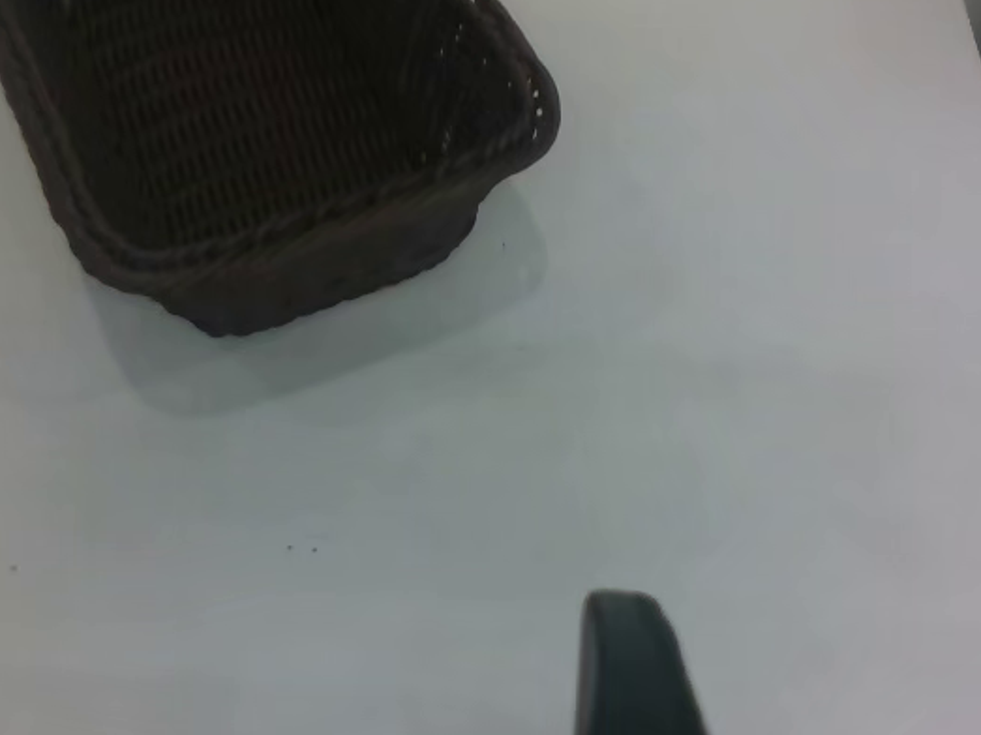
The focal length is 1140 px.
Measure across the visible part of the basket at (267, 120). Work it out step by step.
Actual span ≈ 20.1 cm
Opposite edges: (23, 134), (556, 134)
Span in pixels = 556 - 23 = 533 px
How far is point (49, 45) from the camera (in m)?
0.510
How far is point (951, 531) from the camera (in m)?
0.466
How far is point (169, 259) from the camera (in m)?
0.401
